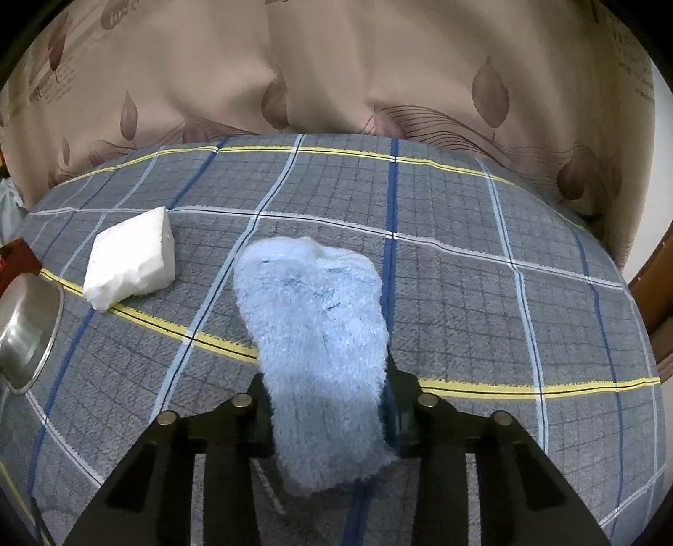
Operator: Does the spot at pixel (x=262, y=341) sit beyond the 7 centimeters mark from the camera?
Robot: Yes.
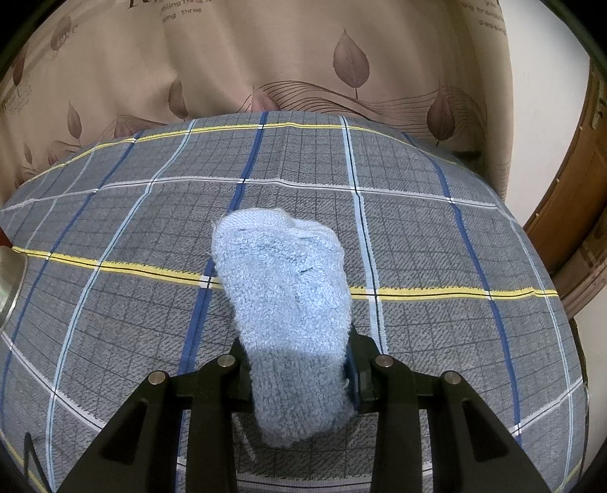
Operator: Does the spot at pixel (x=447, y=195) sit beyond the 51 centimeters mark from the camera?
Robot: No.
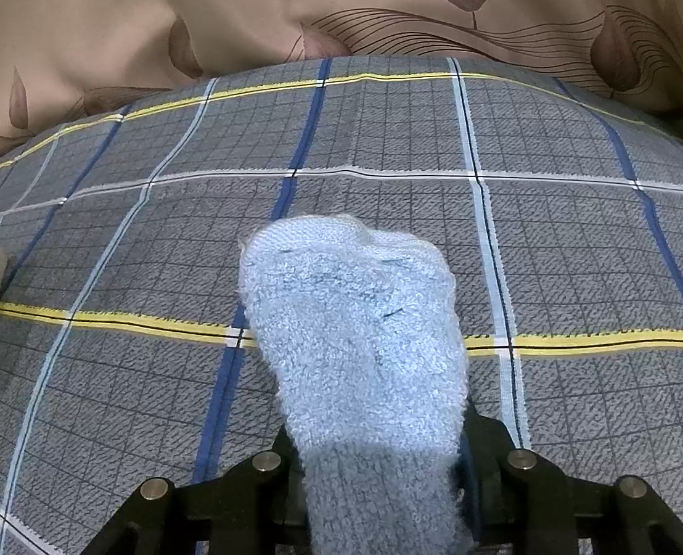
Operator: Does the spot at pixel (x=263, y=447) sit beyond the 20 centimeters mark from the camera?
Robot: No.
